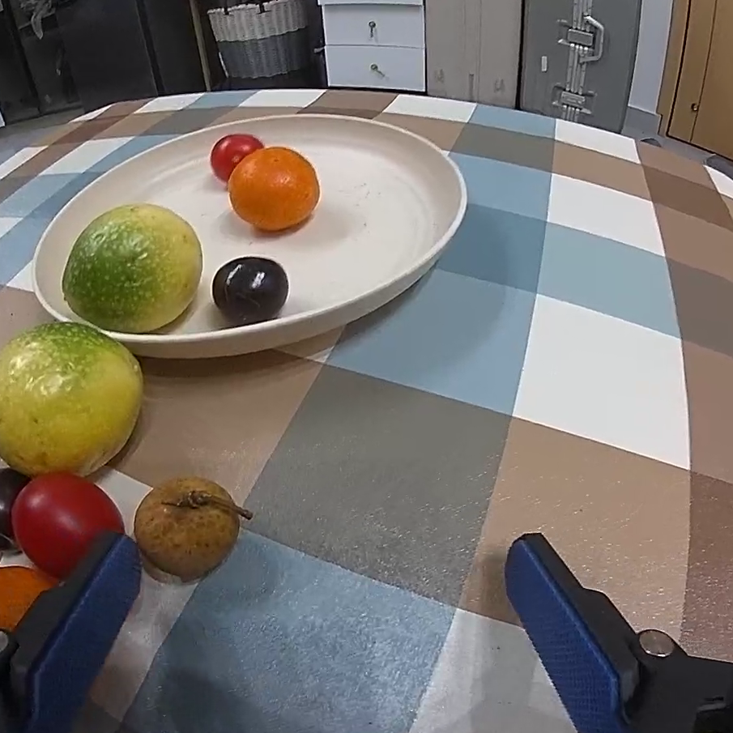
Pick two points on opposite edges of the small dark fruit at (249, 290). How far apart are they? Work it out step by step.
Actual size: about 2.6 cm
Edge pixels: (212, 290), (287, 290)
Apparent size = 287 - 212 = 75 px
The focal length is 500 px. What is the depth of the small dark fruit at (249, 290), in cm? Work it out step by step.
Distance = focal length * actual size / apparent size = 500 * 2.6 / 75 = 17.3 cm
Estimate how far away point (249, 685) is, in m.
0.108
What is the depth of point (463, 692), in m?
0.102
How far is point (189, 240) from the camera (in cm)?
16.3
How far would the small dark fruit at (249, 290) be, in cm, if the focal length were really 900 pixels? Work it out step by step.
Distance = focal length * actual size / apparent size = 900 * 2.6 / 75 = 31.2 cm
